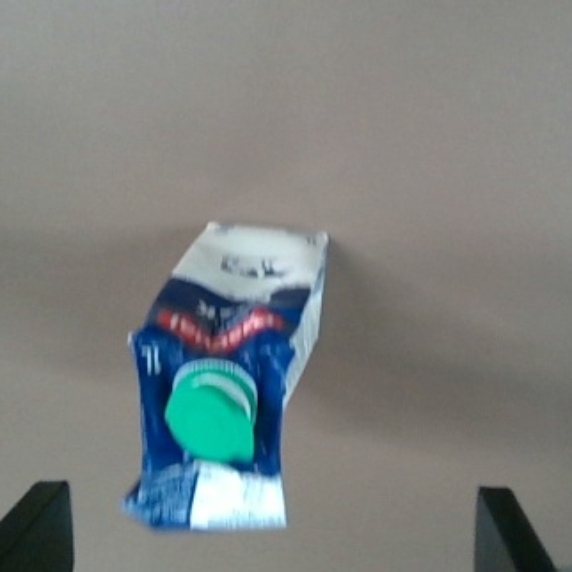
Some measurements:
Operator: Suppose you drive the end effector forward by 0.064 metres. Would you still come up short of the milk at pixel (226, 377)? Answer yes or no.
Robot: yes
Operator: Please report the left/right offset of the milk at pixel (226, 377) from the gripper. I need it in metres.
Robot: 0.024 metres left
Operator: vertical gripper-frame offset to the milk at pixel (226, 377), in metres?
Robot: 0.005 metres up
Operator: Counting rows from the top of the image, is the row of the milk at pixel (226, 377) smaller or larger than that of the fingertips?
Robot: smaller
